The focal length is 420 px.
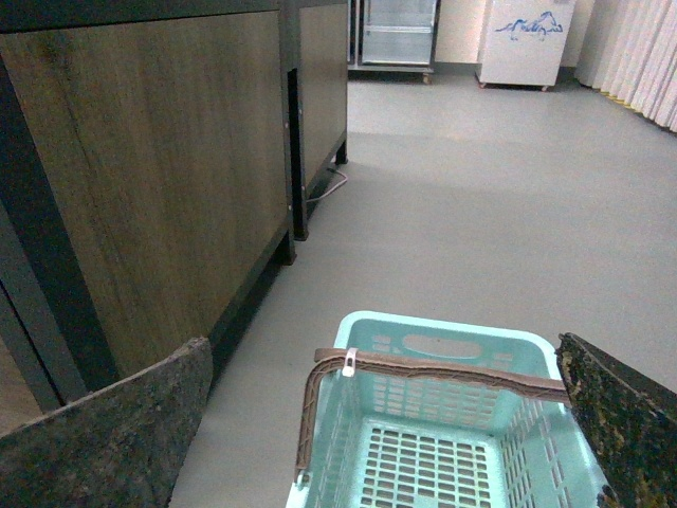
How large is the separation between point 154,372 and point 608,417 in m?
0.088

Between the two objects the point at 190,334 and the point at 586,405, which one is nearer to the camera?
the point at 586,405

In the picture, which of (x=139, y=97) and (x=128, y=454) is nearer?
(x=128, y=454)

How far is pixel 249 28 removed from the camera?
2.350 feet

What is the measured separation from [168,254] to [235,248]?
22.4cm

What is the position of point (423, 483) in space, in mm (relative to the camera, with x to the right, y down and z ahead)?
(121, 315, 592)

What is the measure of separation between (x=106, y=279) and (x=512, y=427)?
55.5cm

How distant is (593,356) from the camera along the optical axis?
87 mm

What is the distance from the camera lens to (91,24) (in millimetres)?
376

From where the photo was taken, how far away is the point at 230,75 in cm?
66.3

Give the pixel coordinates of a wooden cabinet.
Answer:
[160,158]

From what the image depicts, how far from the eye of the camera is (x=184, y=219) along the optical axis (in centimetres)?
56.0

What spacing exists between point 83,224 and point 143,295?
0.404 ft

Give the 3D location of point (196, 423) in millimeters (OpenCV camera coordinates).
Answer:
(-31, 36, 91)

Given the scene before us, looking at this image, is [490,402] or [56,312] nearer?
[56,312]

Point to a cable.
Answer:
(342, 182)

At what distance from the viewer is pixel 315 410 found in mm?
407

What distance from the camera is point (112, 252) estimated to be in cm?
42.3

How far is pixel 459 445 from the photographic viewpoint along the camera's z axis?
0.638 meters
